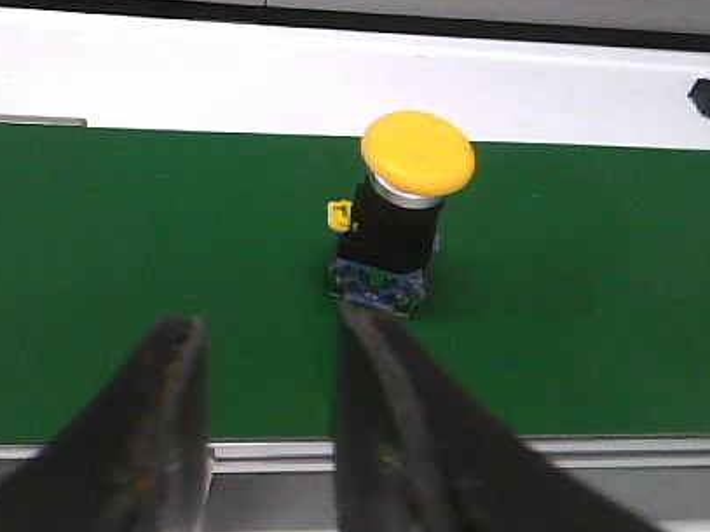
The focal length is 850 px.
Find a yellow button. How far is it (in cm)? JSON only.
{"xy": [416, 150], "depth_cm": 28.2}
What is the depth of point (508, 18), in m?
0.583
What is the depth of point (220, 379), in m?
0.296
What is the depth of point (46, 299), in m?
0.311
